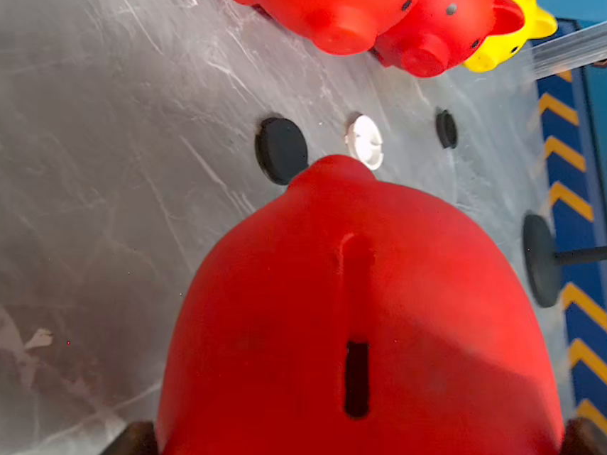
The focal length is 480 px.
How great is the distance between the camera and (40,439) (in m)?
0.170

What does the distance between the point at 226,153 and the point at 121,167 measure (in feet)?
0.177

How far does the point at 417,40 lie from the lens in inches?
11.52

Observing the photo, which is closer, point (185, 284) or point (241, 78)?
point (185, 284)

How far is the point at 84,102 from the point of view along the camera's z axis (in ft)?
0.623

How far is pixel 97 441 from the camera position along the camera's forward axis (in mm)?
183

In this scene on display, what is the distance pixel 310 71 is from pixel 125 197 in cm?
14.6

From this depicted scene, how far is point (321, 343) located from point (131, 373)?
12.6cm

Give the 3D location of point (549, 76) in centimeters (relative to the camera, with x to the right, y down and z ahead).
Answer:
(47.4, -27.3, 84.1)

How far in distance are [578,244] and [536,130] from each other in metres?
0.197

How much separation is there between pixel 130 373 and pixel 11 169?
0.079m

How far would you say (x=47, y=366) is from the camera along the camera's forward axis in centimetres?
17.4

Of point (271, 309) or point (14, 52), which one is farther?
point (14, 52)

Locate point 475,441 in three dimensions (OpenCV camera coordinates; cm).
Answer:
(3.0, 3.4, 8.2)

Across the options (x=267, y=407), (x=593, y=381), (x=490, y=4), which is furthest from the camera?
(x=593, y=381)

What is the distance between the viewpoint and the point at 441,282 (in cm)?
9.6

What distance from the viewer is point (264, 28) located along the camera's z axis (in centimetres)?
26.9

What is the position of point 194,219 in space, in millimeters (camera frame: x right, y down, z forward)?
(-47, -5, 221)

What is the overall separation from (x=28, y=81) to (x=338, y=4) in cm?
12.9

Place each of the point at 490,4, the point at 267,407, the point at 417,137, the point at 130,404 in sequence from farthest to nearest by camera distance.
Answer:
1. the point at 417,137
2. the point at 490,4
3. the point at 130,404
4. the point at 267,407

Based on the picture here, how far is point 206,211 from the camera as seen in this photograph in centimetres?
22.6

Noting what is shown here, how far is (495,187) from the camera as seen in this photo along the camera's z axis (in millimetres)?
536
